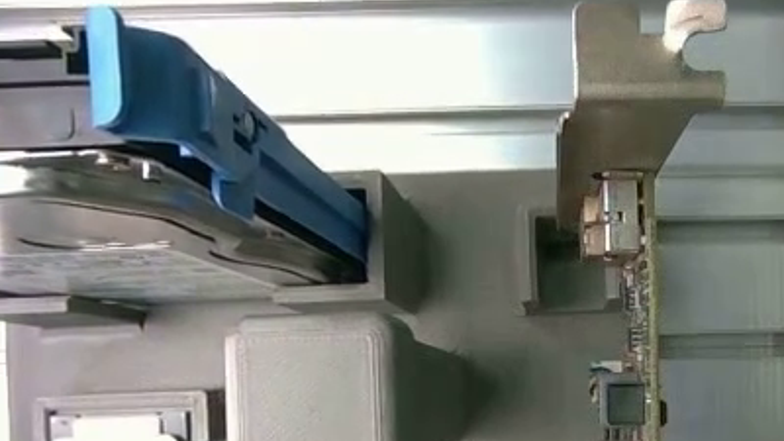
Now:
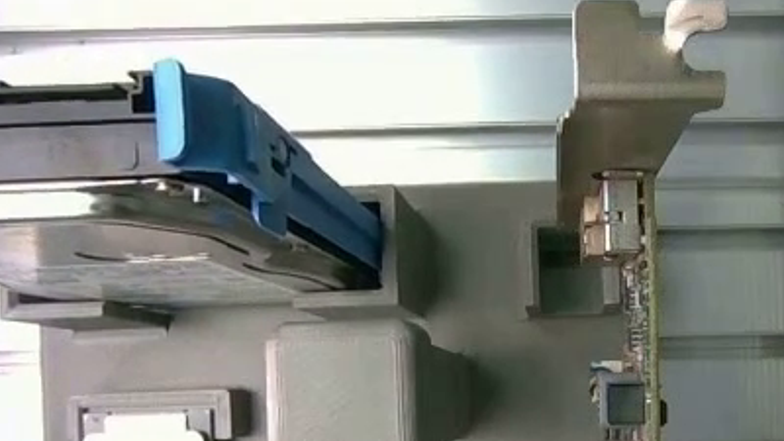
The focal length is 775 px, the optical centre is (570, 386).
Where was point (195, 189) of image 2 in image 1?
[143, 163]
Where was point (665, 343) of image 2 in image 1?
[667, 342]
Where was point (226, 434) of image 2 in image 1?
[203, 438]
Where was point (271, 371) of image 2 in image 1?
[232, 368]
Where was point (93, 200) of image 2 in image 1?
[27, 176]
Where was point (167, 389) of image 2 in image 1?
[140, 390]
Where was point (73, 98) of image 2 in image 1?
out of view
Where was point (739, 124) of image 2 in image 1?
[749, 108]
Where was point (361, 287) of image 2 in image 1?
[346, 281]
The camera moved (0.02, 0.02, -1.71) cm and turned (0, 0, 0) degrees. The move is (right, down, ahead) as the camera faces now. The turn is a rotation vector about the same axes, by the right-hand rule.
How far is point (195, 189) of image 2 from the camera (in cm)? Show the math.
Same point in image 1: (143, 163)
Lens distortion: small
Corrected for the turn = (143, 163) rotated by (0, 0, 0) degrees = (143, 163)
Parallax in x = 143 − 195 = -52 px
Pixels from centre = 143 − 570 = -427 px
Depth = (focal length × move right − pixels from centre × move ahead) ÷ parallax = (775 × 0.02 − (-427) × (-1.71)) ÷ (-52) = (15.5 − 730.17) ÷ (-52) = -714.67 ÷ (-52) = 13.7 cm
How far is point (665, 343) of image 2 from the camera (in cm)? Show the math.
Same point in image 1: (667, 342)
Lens distortion: small
Corrected for the turn = (667, 342) rotated by (0, 0, 0) degrees = (667, 342)
Parallax in x = 667 − 665 = 2 px, too small to triangulate
Depth ≈ 28.5 cm
